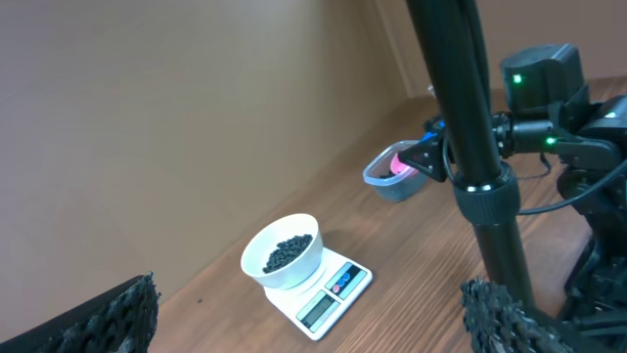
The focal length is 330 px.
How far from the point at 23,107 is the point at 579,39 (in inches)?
47.71

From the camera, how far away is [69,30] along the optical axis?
2.250 ft

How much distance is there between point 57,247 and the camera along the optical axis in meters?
0.72

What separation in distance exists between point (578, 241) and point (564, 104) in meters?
0.25

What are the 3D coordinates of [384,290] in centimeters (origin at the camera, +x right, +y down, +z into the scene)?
(12.0, 19.3, 56.0)

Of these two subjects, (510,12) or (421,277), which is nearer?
(421,277)

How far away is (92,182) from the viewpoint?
0.74 m

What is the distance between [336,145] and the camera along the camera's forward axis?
3.592 ft

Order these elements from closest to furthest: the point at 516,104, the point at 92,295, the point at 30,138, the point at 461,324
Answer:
the point at 516,104 < the point at 461,324 < the point at 30,138 < the point at 92,295

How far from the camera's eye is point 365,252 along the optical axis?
0.66 metres

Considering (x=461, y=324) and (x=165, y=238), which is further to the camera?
(x=165, y=238)

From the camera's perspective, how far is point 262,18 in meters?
0.91

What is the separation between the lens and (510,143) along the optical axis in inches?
15.41

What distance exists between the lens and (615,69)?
0.74m

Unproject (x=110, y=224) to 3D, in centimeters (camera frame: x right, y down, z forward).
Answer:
(-46.8, 11.1, 77.0)

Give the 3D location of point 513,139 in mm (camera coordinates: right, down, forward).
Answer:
(237, -43, 386)

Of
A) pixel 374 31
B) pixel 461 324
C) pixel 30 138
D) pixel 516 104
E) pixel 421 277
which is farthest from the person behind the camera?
pixel 374 31

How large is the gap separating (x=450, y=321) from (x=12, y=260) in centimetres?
83.9

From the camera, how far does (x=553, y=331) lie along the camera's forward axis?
0.07 meters

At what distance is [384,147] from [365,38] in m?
0.39

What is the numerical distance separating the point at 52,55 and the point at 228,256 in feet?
1.93

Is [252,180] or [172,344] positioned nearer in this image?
[172,344]

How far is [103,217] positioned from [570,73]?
0.88m
